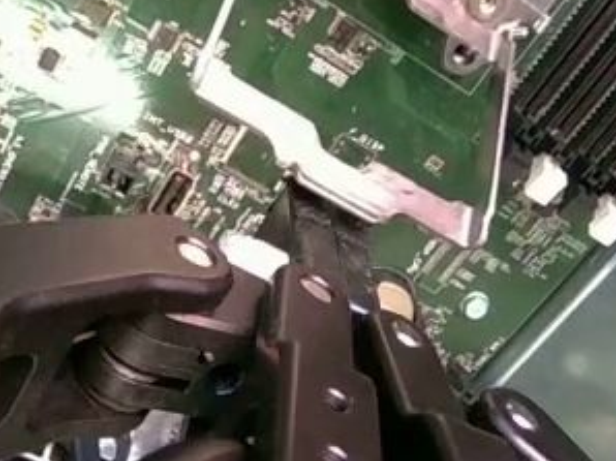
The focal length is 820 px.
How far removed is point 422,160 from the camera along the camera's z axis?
8.16 inches

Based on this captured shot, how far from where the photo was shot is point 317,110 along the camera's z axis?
0.199 meters

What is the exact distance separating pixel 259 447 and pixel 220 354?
0.095ft

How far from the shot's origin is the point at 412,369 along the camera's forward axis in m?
0.118

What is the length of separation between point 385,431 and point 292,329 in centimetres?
1.9

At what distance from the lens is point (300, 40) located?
19.1 cm

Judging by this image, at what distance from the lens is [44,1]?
18.2cm

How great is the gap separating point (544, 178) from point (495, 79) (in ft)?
0.087

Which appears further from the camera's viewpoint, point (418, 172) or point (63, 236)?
point (418, 172)

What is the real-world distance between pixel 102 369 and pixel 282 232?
0.057 meters

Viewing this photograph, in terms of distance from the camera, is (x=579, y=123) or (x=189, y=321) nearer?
(x=189, y=321)

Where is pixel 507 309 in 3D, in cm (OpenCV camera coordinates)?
(5.4, 2.2, 22.9)

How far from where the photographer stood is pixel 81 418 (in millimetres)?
103

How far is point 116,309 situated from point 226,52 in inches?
4.12

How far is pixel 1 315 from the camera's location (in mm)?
81

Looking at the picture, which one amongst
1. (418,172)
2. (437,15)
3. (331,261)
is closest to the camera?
(331,261)

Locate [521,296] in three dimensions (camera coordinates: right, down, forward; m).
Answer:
(0.058, 0.018, 0.228)

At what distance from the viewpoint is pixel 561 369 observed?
21.5cm

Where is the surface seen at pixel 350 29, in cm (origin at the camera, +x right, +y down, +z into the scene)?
(0.9, -4.5, 19.0)

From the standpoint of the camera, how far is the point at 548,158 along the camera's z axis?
0.194 m

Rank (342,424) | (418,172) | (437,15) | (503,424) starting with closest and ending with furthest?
(342,424) < (503,424) < (437,15) < (418,172)

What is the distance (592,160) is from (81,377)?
143mm

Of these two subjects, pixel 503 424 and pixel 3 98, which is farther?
pixel 3 98
